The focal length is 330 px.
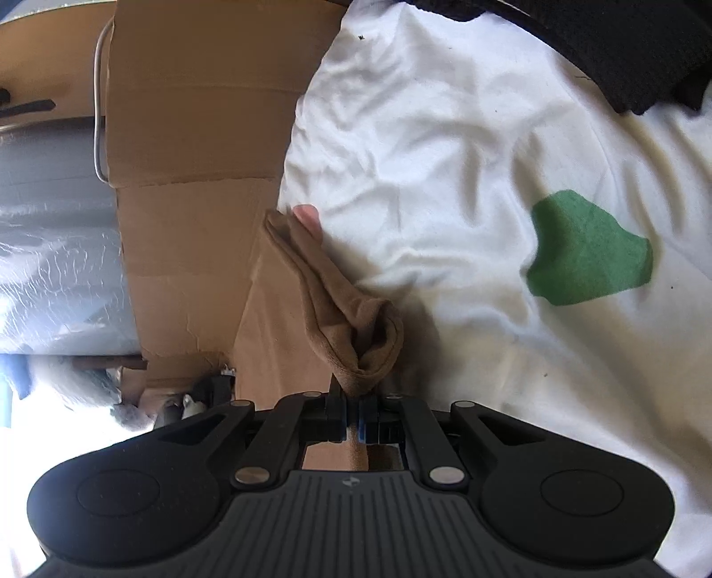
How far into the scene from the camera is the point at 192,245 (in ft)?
1.359

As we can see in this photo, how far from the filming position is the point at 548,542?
0.037m

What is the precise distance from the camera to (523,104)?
10.2 cm

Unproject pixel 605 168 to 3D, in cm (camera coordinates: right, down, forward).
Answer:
(7.7, -4.4, 7.8)

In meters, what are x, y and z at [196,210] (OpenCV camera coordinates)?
(-0.204, -0.120, 0.363)

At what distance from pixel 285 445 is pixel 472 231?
0.107 metres

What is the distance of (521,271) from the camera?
108 mm

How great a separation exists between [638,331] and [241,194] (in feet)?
1.320

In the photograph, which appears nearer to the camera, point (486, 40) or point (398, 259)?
point (486, 40)

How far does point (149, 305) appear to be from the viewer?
0.500 metres

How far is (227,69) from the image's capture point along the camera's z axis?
0.223 meters

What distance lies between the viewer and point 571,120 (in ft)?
0.275

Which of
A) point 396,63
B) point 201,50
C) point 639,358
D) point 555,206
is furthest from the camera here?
point 201,50

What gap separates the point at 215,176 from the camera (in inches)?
13.00

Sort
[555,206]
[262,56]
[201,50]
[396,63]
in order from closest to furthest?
[555,206], [396,63], [201,50], [262,56]

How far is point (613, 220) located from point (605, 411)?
0.201 feet

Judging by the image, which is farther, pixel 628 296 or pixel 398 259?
pixel 398 259

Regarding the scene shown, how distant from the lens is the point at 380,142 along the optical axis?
0.179 m

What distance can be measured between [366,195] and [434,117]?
0.071 metres

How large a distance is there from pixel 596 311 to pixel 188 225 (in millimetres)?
433

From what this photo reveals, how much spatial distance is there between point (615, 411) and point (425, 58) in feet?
0.602

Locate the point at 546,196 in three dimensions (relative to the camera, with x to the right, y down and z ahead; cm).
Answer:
(6.4, -3.9, 9.9)

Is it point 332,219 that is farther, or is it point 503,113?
point 332,219
